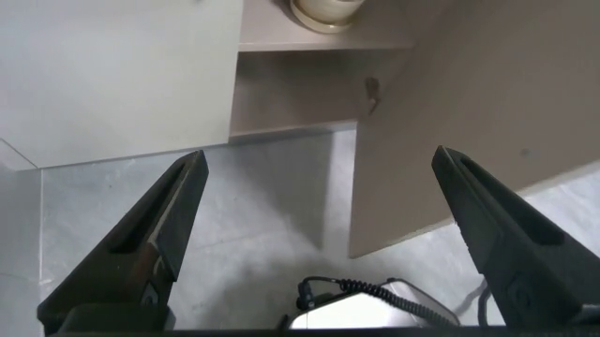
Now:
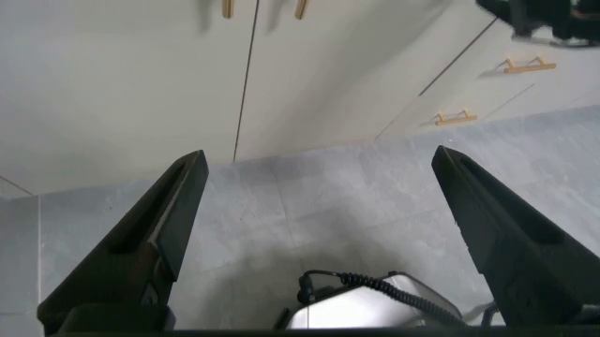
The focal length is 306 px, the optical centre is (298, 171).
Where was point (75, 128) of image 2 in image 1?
[79, 92]
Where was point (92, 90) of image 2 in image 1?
[96, 52]
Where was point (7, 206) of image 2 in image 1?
[12, 177]
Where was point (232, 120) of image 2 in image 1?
[225, 94]
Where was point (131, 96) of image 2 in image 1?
[131, 61]
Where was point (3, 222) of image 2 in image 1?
[8, 190]
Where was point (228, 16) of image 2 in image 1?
out of view
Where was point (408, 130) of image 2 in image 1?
hidden
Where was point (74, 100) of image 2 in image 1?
[79, 62]
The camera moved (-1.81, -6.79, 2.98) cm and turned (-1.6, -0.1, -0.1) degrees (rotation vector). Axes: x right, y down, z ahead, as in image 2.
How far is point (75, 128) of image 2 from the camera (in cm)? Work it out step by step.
In image 1: (79, 92)
Lens distortion: small
Corrected for the turn = (79, 92) rotated by (1.6, 0.1, 0.1) degrees = (78, 83)
Shift in y = 83 - 128 = -45 px
Pixels from centre = 83 - 171 = -88 px
Depth = (focal length * move down - pixels from centre * move ahead) / shift = (306 * (-6.79) - (-88) * 2.98) / (-45) = (-2077.74 - (-262.24)) / (-45) = -1815.5 / (-45) = 40.3 cm
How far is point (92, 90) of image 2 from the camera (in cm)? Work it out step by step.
In image 1: (96, 52)
Lens distortion: small
Corrected for the turn = (96, 52) rotated by (1.6, 0.1, 0.1) degrees = (95, 42)
Shift in y = 42 - 90 = -48 px
Pixels from centre = 42 - 171 = -129 px
Depth = (focal length * move down - pixels from centre * move ahead) / shift = (306 * (-6.79) - (-129) * 2.98) / (-48) = (-2077.74 - (-384.42)) / (-48) = -1693.32 / (-48) = 35.3 cm
